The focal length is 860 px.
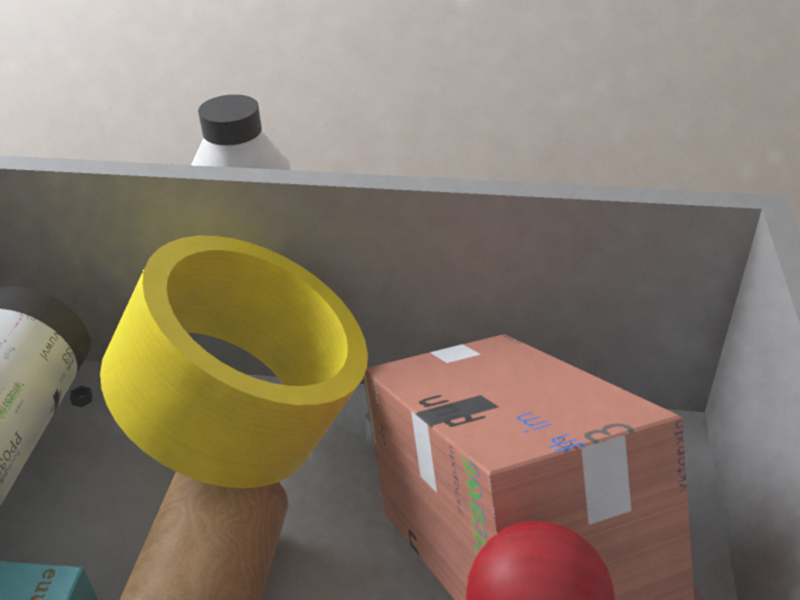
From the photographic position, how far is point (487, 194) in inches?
14.02

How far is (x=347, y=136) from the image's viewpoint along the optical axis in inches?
32.37

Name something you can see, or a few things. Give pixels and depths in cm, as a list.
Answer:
- box (529, 461): 24.9 cm
- nut (79, 393): 43.5 cm

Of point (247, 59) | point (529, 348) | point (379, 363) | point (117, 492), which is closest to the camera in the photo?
point (529, 348)

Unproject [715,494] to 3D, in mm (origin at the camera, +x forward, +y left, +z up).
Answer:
(378, -139, -86)

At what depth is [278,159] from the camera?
44.3 centimetres

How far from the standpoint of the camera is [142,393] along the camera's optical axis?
12.22 inches

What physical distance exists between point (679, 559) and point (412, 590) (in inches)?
4.54

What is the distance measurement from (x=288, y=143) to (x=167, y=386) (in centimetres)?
56.8

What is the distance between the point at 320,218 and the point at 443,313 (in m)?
0.073

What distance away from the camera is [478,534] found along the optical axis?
0.864 feet

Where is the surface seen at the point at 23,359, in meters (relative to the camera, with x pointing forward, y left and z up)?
(0.348, 0.153, -0.024)

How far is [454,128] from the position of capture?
2.605ft

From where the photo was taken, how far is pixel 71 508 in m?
0.382

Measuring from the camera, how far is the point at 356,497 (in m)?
0.382

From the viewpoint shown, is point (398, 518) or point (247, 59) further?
point (247, 59)

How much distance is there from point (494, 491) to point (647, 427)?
5.3 cm

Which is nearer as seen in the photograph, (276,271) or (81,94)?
(276,271)
